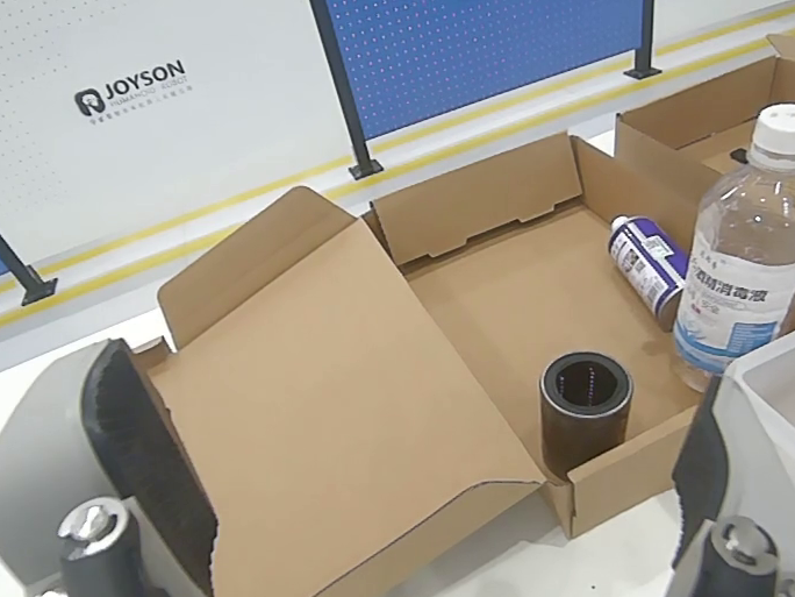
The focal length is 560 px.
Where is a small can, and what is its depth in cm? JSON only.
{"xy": [649, 260], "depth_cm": 41.8}
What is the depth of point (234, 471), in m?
0.376
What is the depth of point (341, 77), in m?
2.263
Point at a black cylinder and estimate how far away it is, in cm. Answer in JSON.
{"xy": [581, 409], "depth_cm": 29.9}
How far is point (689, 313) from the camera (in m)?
0.344
